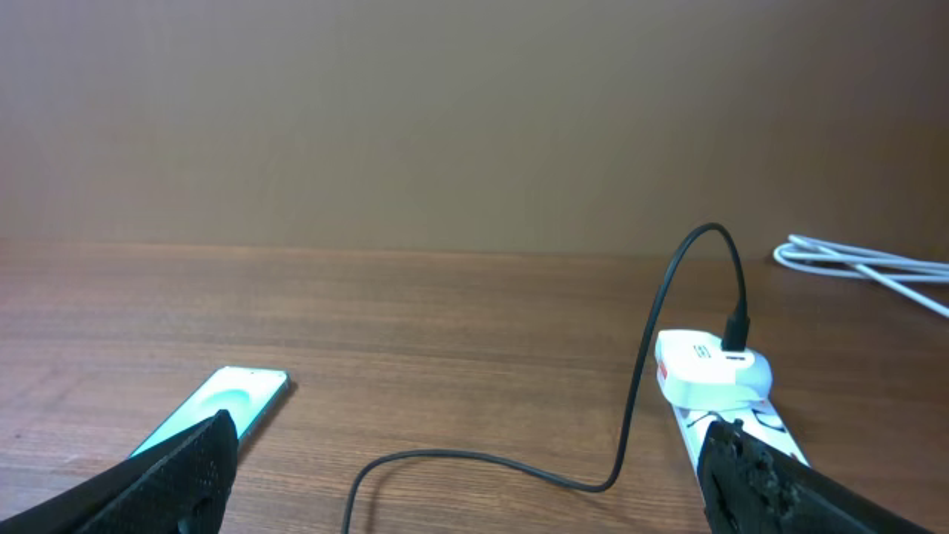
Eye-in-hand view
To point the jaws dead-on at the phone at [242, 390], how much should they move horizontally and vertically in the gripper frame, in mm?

left 183; down 178

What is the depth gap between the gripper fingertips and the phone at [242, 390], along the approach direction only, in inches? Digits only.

9.2

